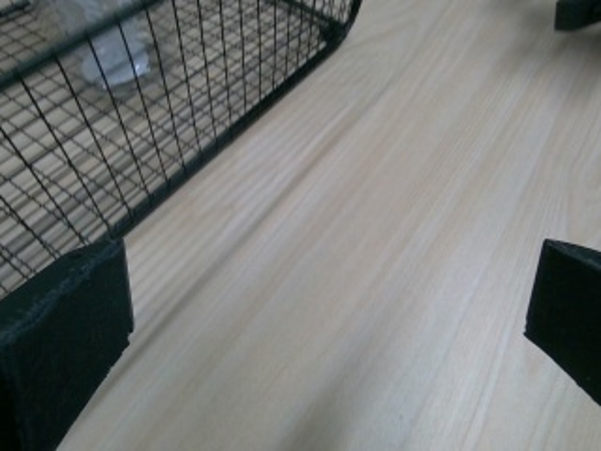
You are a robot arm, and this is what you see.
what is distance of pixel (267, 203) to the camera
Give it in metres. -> 0.232
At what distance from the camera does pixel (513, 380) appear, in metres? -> 0.188
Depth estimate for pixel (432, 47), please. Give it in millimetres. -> 327
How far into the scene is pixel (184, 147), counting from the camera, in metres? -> 0.248
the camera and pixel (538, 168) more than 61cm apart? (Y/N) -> N
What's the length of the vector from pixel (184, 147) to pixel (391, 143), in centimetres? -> 13.1
